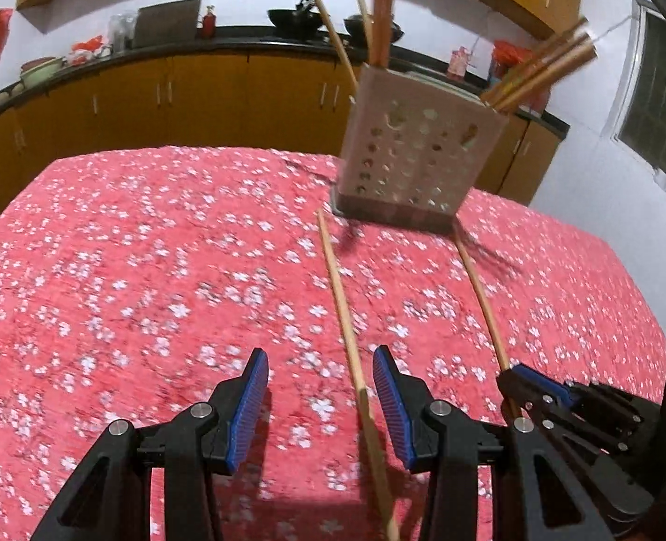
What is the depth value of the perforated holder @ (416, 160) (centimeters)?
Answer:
23.5 cm
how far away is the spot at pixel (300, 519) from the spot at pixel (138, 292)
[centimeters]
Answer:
17.5 cm
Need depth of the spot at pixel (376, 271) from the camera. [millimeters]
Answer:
230 mm
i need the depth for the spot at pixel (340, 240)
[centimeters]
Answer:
25.0 cm
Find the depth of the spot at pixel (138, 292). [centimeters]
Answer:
16.9 cm
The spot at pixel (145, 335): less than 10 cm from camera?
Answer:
nope
